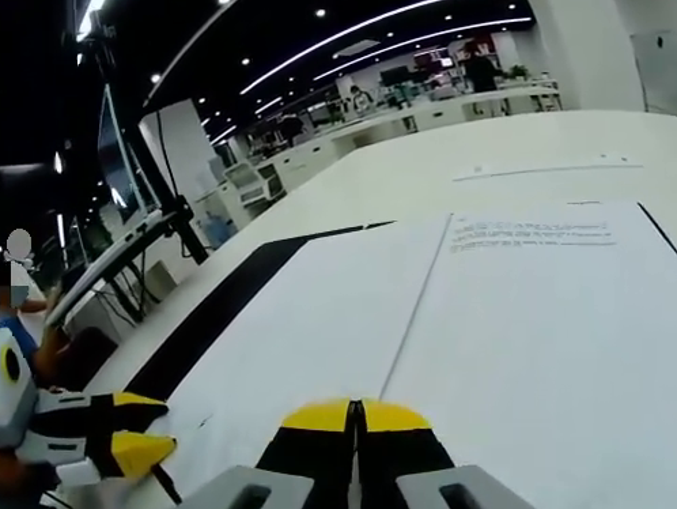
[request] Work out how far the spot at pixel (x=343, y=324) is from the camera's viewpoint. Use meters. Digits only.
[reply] 0.185
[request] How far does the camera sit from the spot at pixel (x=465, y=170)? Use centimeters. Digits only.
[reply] 37.7
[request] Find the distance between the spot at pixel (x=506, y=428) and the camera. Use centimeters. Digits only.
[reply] 8.0
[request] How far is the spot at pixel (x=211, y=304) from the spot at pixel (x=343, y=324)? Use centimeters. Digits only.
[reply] 21.3
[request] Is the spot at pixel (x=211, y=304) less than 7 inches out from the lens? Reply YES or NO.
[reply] NO.
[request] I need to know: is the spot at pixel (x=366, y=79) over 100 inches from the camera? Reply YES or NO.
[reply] YES.
